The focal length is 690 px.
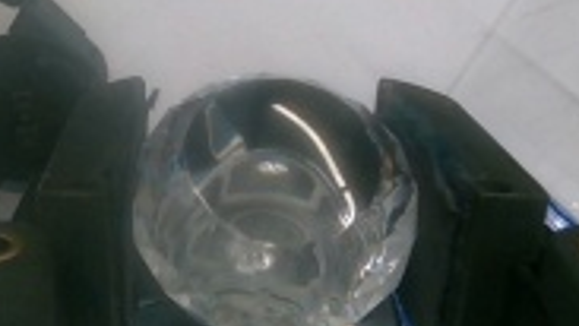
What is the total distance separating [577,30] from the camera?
0.27 meters

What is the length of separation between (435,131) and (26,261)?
0.178 ft

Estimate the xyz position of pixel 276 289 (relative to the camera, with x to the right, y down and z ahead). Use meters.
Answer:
(-0.002, 0.015, 0.084)

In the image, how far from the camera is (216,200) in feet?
0.28

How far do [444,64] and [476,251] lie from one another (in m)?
0.28

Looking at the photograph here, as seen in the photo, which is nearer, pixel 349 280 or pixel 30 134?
pixel 349 280

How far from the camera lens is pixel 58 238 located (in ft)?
0.25

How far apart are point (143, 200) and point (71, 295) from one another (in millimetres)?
15

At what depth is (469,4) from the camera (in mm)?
386

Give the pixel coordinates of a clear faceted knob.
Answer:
(270, 204)

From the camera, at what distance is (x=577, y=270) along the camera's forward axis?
0.07 metres

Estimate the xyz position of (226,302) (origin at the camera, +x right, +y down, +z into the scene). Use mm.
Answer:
(-8, 17, 84)

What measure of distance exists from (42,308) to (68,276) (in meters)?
0.01

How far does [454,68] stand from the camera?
0.35m

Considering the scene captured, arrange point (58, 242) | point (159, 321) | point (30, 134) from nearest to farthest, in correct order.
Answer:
point (58, 242) < point (159, 321) < point (30, 134)

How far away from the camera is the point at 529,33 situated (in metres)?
0.28

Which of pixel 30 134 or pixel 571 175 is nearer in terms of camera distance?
pixel 30 134

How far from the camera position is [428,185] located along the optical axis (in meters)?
0.09
